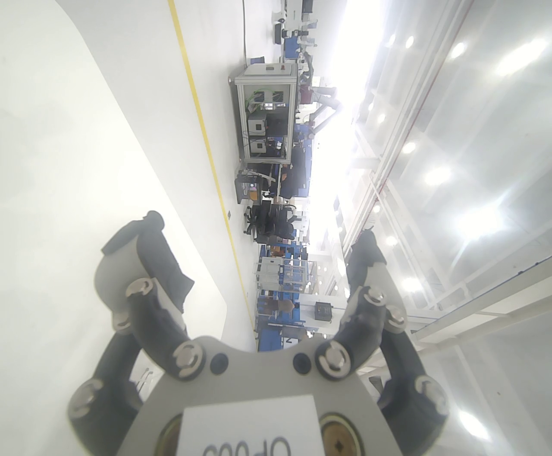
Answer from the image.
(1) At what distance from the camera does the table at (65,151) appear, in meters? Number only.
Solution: 0.220
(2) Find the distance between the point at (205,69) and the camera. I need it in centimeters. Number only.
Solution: 194.0
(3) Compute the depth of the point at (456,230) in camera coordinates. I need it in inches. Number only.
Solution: 114.4
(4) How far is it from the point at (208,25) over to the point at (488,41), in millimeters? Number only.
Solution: 3879
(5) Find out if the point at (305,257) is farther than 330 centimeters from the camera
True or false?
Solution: True
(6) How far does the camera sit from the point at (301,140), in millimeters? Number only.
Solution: 3522
